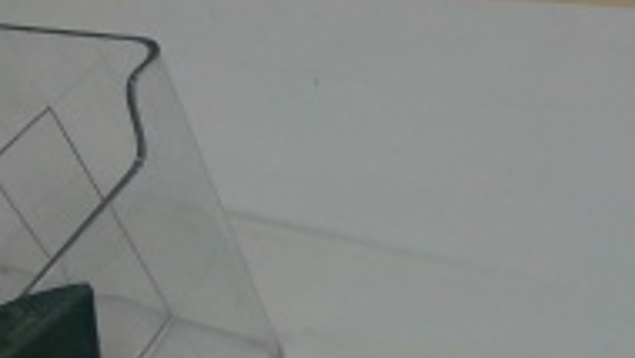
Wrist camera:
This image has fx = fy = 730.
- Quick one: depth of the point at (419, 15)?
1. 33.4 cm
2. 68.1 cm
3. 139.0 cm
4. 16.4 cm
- 1
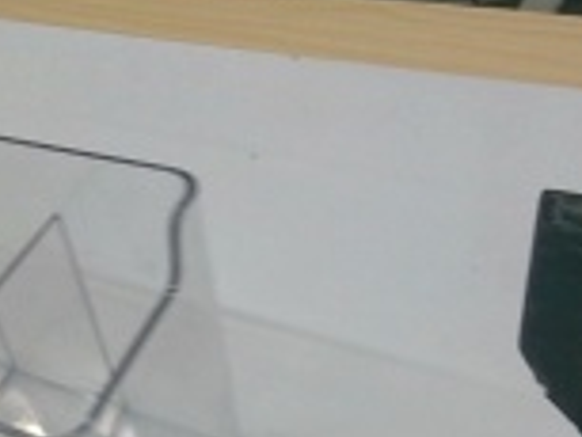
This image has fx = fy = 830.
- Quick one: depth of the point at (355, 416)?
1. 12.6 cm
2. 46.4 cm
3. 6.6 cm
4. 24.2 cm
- 4
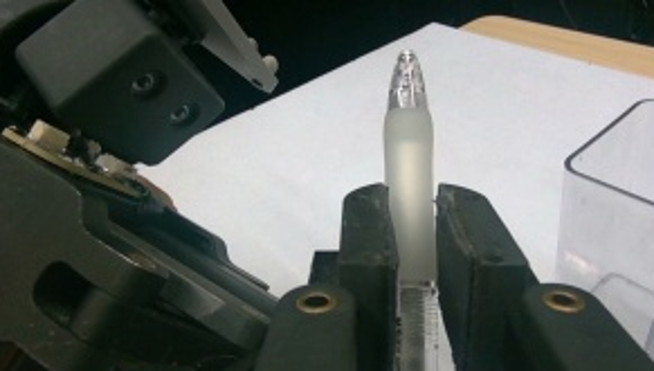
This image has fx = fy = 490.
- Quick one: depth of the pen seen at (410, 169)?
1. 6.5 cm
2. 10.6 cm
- 2
